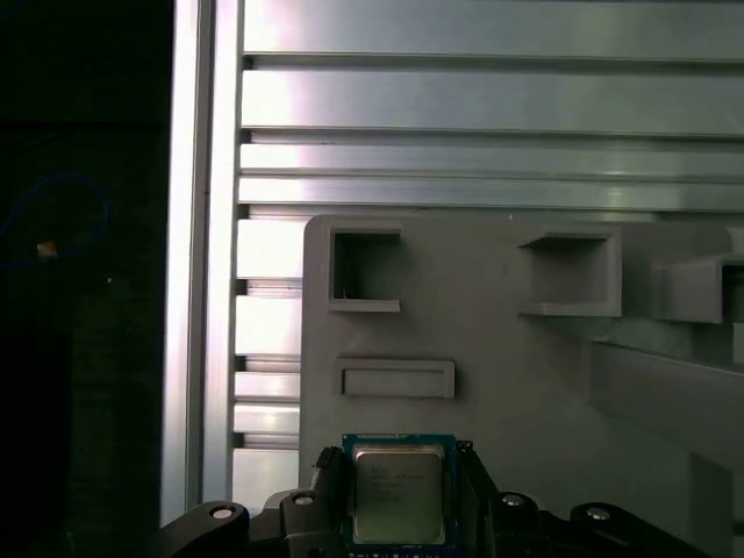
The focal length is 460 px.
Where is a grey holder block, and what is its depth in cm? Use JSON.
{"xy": [701, 290], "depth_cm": 19.8}
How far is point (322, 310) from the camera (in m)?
0.232
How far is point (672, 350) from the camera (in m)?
0.230
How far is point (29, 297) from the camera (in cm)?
109.0
